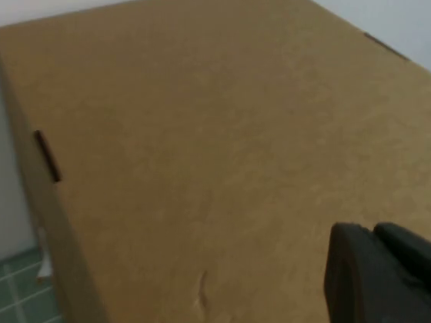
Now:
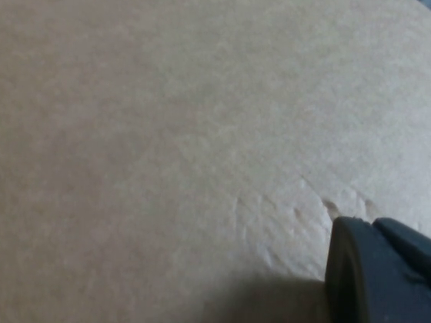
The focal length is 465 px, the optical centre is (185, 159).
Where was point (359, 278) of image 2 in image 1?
on the gripper
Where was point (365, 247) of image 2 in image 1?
on the gripper
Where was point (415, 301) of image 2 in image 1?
on the gripper
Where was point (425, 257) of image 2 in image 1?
on the gripper
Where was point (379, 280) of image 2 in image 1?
on the gripper
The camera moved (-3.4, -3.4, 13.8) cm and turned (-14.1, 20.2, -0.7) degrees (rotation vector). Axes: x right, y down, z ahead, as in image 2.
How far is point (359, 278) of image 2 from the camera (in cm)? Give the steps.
Match in image 1: it moves with the camera, so can't triangulate
Estimated depth ≈ 8.5 cm
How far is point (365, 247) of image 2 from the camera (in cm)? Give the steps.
Match in image 1: it moves with the camera, so can't triangulate
Estimated depth ≈ 9.8 cm
